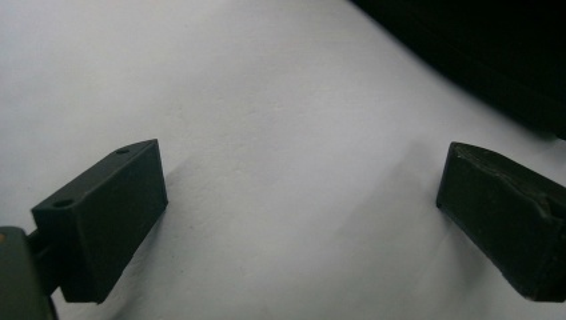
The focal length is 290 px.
### Do you think the point at (339, 108) or the point at (131, 200) is closer to the camera?
the point at (131, 200)

### Do you think the point at (473, 44) or the point at (550, 183) is closer to the camera?
the point at (550, 183)

### Do you think the point at (20, 14) or the point at (230, 271) is closer to the camera?
the point at (230, 271)

### i need the depth for the point at (321, 159)
roughly 10.5 cm

### How far is the point at (321, 159) away from the point at (473, 44)?
roughly 8.0 cm

### What is the true 3D distance from the point at (230, 271) to the point at (131, 200)?
roughly 3.7 cm

### Based on this photo, what's the distance between the point at (550, 183) and the point at (20, 14)?
roughly 20.1 cm

